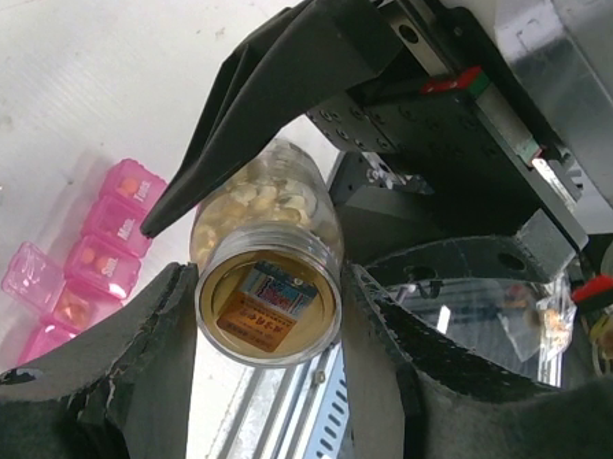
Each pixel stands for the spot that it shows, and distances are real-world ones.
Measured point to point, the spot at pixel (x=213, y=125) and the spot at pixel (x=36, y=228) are 0.17 m apart.
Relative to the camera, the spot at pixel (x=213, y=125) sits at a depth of 0.20 m.
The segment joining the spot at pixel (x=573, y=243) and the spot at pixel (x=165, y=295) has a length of 0.11 m.
